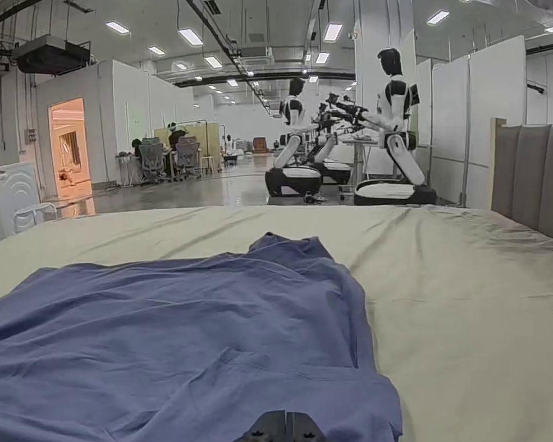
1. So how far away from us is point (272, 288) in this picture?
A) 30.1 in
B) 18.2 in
B
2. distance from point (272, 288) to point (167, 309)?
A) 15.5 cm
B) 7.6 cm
A
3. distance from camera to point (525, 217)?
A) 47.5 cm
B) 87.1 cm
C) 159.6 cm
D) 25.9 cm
B
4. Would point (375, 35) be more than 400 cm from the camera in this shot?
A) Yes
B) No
A
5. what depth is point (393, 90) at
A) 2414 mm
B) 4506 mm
A
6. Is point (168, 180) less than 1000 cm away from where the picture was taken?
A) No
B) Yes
B
